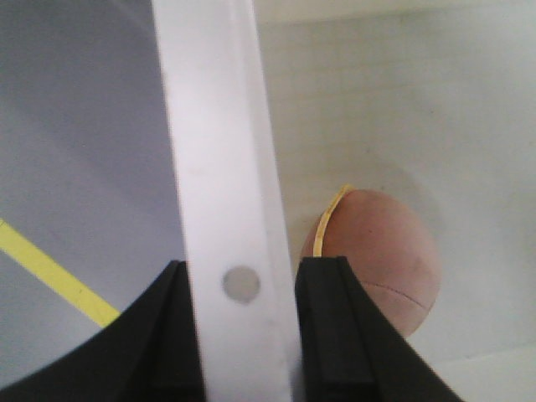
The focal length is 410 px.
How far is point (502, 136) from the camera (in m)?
0.316
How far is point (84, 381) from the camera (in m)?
0.064
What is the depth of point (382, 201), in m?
0.234
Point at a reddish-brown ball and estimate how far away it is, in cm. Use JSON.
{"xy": [381, 251], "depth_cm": 21.3}
